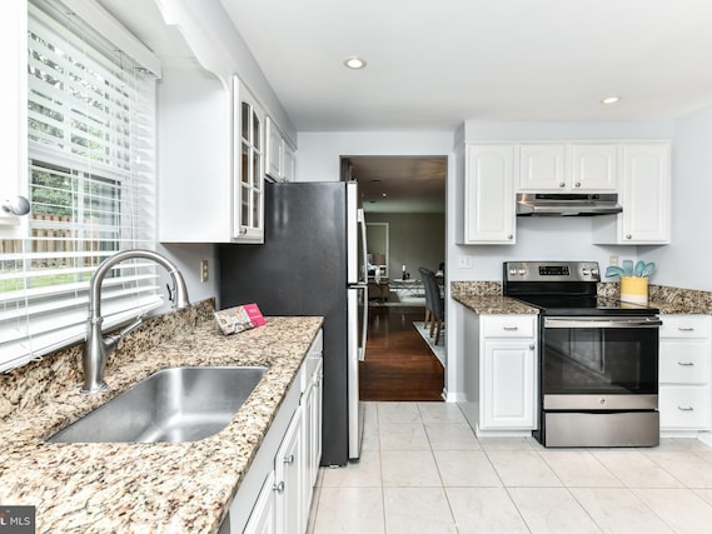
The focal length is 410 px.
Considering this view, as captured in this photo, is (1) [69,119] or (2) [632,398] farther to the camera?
(2) [632,398]

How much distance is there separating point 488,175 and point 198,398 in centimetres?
257

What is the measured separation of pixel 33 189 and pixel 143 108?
67cm

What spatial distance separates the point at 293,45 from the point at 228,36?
1.19 ft

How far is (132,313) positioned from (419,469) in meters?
1.78

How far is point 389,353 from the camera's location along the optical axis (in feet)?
16.4

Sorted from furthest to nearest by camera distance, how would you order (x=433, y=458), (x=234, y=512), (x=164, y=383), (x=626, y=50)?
(x=433, y=458) → (x=626, y=50) → (x=164, y=383) → (x=234, y=512)

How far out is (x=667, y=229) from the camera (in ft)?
10.2

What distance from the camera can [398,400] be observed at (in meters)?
3.46

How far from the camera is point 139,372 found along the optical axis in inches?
52.4

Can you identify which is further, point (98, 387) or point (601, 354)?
point (601, 354)

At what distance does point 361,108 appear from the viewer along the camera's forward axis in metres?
2.87

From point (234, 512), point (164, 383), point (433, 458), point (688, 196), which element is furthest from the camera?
point (688, 196)

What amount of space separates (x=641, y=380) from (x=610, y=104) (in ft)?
6.05

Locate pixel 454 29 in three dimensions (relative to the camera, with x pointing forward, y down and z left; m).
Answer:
(1.86, -1.07, -0.44)

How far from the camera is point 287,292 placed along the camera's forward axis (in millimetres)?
2308

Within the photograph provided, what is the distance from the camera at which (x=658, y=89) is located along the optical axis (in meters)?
2.56

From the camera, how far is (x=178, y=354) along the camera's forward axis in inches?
60.2

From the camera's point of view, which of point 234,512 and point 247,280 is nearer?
point 234,512

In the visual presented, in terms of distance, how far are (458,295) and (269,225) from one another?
178 cm

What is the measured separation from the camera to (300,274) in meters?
2.31

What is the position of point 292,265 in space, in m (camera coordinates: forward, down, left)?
(2.30, -0.01, 0.36)

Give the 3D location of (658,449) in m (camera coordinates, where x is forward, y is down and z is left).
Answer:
(2.67, 1.16, -1.93)
